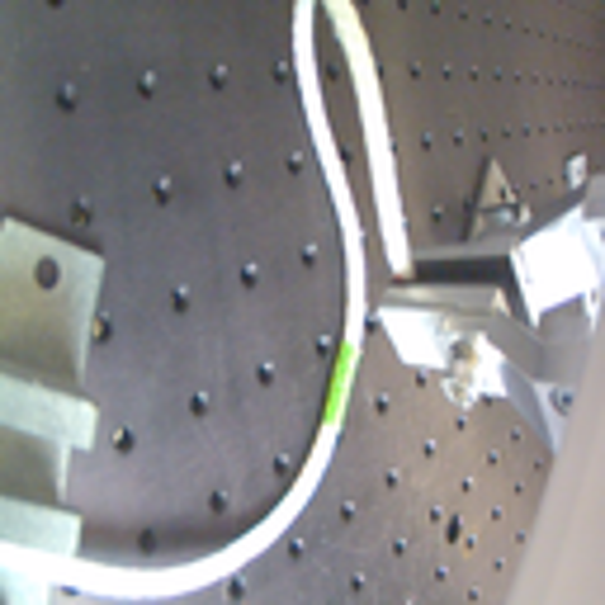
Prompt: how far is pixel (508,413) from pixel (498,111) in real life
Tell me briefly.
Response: The distance from pixel (498,111) to pixel (508,413) is 4.7 in.

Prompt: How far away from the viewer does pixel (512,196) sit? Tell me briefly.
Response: Measured from the camera, pixel (512,196) is 9.5 in away.

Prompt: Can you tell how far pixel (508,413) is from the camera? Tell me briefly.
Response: The distance between the lens and pixel (508,413) is 9.5 in.

